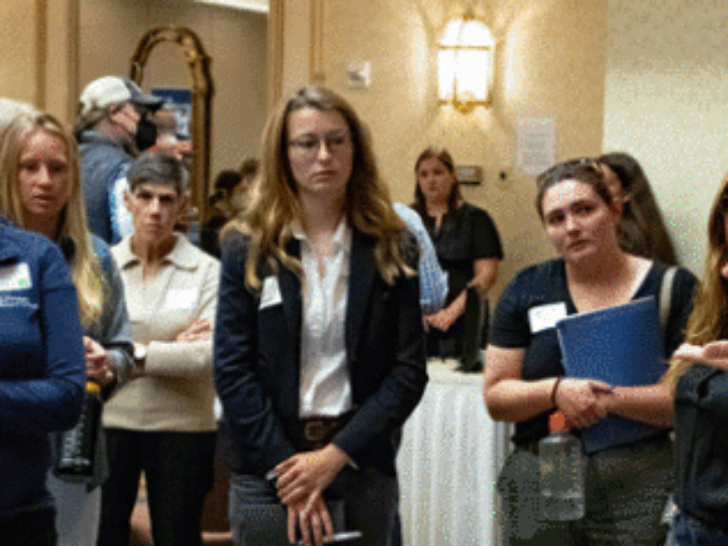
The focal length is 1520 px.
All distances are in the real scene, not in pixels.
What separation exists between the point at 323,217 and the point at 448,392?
2.72m

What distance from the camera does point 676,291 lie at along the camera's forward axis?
123 inches

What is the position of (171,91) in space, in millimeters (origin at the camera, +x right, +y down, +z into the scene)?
(-1284, -1215, 10272)

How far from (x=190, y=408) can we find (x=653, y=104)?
325 centimetres

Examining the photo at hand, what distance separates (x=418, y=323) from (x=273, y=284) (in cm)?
32

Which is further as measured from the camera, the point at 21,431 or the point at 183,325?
the point at 183,325

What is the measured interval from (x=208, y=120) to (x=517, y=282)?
7.05 meters

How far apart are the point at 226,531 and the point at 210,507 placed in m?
0.08

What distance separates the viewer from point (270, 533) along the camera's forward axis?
2.91m

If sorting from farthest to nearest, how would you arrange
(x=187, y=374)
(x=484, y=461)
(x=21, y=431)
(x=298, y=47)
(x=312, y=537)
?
(x=298, y=47), (x=484, y=461), (x=187, y=374), (x=312, y=537), (x=21, y=431)

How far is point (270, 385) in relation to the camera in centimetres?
300

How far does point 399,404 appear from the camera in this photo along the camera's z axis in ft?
9.81

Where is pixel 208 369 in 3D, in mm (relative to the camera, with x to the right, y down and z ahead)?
(-404, 253, 3959)

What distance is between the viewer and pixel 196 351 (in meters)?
3.96

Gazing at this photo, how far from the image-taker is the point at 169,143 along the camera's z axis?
6.11 metres

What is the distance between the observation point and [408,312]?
10.1 feet

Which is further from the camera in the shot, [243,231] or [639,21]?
[639,21]

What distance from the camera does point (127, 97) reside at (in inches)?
214

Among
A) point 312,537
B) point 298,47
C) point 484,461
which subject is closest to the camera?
point 312,537

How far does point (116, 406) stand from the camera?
3983 mm

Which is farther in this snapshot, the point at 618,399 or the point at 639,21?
the point at 639,21

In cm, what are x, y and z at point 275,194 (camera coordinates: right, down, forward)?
(-18, -16, 305)

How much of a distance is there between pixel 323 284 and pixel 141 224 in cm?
116
